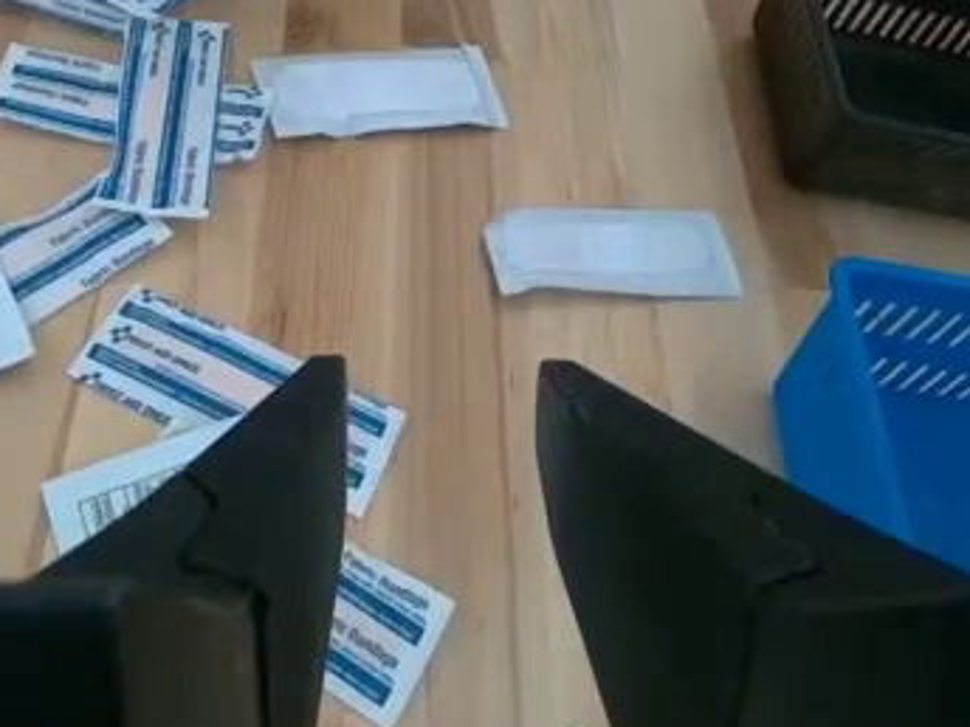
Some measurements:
> How far is the thin white packet @ [652, 252] from the end of the gripper fingers?
Approximately 9 inches.
